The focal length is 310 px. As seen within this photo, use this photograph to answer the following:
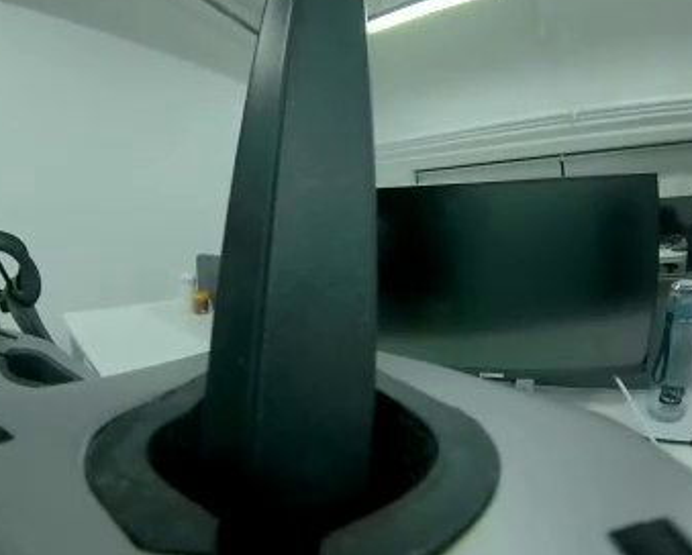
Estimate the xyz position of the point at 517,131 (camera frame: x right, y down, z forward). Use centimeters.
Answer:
(184.5, -141.3, 282.1)

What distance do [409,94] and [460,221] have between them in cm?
348.8

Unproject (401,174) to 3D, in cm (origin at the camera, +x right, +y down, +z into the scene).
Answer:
(75.1, -132.3, 390.0)

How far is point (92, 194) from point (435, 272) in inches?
80.18

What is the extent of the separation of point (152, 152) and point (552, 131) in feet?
12.154

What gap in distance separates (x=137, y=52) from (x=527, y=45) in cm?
382.3

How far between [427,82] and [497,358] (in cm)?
358.3

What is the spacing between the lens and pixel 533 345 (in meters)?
0.554

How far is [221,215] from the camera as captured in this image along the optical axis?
96.12 inches

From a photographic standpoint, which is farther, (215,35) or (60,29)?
(215,35)

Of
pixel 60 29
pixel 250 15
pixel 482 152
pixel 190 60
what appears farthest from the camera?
pixel 482 152

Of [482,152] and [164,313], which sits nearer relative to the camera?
[164,313]

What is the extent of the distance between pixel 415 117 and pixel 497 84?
100.5 centimetres

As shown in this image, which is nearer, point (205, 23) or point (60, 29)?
point (60, 29)

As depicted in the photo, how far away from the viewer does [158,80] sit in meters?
1.757

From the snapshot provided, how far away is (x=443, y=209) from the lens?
21.59 inches

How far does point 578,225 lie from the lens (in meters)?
0.484

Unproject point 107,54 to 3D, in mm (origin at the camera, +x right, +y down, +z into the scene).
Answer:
(-1657, -1471, 1368)

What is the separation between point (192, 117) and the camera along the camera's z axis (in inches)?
82.15

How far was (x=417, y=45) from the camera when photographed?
306.5 centimetres

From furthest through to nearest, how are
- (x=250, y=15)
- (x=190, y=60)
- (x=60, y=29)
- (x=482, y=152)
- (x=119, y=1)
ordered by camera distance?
(x=482, y=152)
(x=250, y=15)
(x=190, y=60)
(x=119, y=1)
(x=60, y=29)

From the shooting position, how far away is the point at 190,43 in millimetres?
1944

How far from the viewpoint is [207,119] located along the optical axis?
221.2 centimetres
